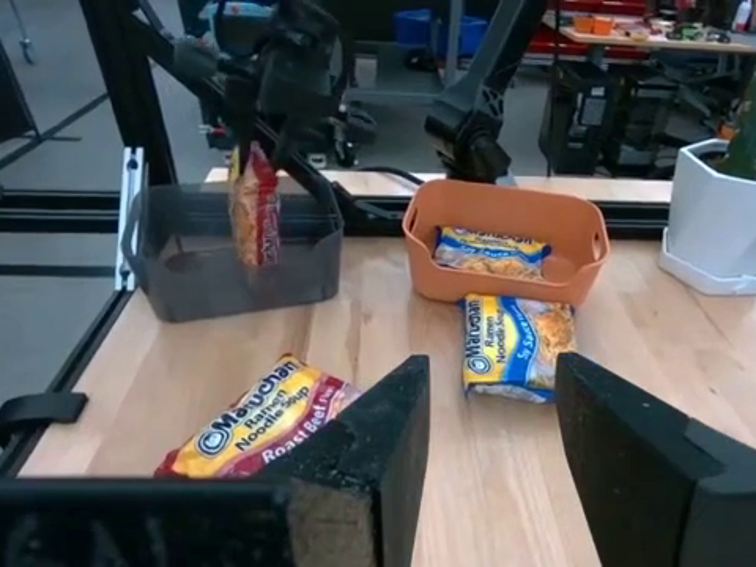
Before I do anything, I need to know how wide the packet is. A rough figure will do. 4 cm
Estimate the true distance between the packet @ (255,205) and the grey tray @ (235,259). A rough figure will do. 5 cm
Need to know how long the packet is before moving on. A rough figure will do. 11 cm
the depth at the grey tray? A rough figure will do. 46 cm
